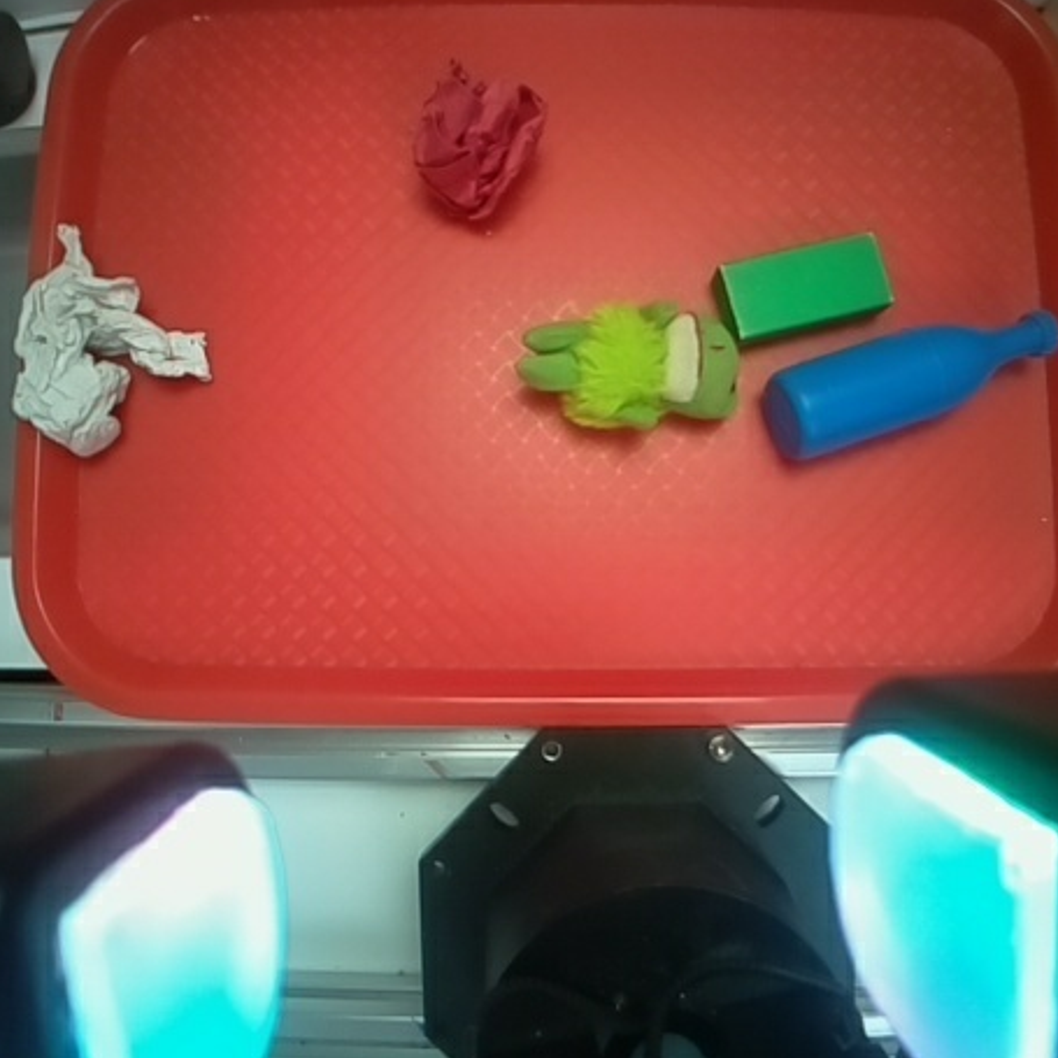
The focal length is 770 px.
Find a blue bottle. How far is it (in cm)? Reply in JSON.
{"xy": [896, 384], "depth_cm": 26.2}
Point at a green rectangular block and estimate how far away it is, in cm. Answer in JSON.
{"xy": [803, 289], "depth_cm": 27.3}
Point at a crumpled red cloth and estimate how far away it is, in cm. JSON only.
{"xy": [482, 147], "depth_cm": 25.0}
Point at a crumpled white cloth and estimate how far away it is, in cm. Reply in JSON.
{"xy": [89, 352], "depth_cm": 26.4}
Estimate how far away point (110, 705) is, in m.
0.259
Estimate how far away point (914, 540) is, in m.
0.283
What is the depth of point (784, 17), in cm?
29.2
